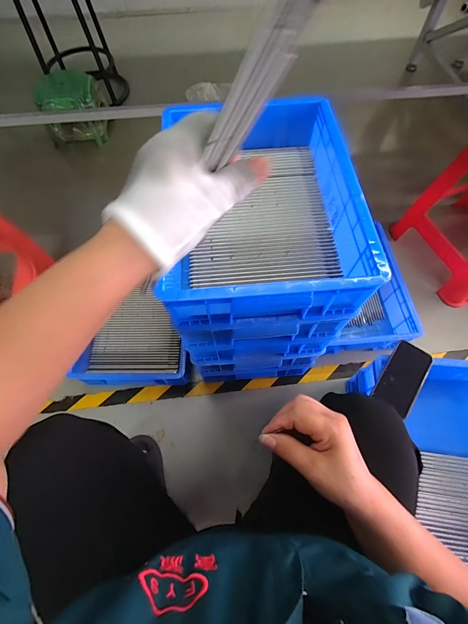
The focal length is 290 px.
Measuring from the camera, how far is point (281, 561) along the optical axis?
0.232 m

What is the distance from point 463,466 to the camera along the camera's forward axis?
2.030 feet

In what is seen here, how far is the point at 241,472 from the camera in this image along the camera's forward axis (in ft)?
2.387

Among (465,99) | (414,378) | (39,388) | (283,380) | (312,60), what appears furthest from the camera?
(312,60)

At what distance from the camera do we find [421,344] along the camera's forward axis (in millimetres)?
1174

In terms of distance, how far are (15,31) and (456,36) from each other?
95.00 inches

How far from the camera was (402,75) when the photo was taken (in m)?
1.521

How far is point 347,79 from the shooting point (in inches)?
66.94

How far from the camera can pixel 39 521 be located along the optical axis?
0.315 meters

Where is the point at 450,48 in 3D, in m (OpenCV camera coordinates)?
(1.021, -1.238, 1.371)

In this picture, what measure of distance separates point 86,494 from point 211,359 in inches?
12.92

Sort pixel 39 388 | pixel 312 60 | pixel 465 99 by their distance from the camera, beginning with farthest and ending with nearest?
1. pixel 312 60
2. pixel 465 99
3. pixel 39 388

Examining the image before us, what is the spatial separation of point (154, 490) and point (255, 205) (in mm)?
513

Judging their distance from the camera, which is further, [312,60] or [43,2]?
[312,60]

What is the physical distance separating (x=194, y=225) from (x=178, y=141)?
5.2 cm

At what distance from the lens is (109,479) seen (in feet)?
1.327

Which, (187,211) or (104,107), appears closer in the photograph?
(187,211)

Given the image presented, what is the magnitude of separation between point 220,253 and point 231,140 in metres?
0.314

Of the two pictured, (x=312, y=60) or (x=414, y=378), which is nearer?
(x=414, y=378)

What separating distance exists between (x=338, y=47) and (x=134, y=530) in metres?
2.261

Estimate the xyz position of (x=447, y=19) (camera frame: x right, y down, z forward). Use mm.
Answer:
(1253, -1712, 1706)

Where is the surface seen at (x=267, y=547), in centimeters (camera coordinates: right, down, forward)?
(2.9, 20.4, 25.2)

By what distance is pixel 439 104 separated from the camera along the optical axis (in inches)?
52.11
